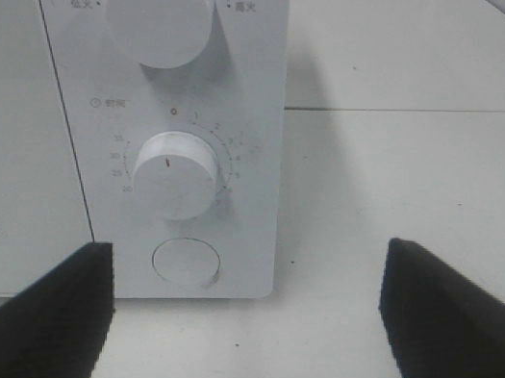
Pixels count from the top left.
Q1. Looking from the bottom of the picture upward, is the round knob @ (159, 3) seen later than the round button @ (185, 261)?
(A) yes
(B) no
A1. A

Q2. After a quarter turn clockwise of the image, which of the round knob or the round button @ (185, 261) lies closer to the left edge?
(A) the round button
(B) the round knob
A2. A

Q3. Would turning the camera right swing it away from or toward the round knob?
(A) toward
(B) away from
A3. B

Q4. In a depth visualization where nearer surfaces are drawn brighter, which would appear darker, the round button @ (185, 261) or the round knob?
(A) the round knob
(B) the round button
A4. B

Q5. Someone facing the camera is told to glance toward the round knob. With 12 o'clock straight ahead, should they glance nearer 9 o'clock or 3 o'clock?
(A) 9 o'clock
(B) 3 o'clock
A5. B

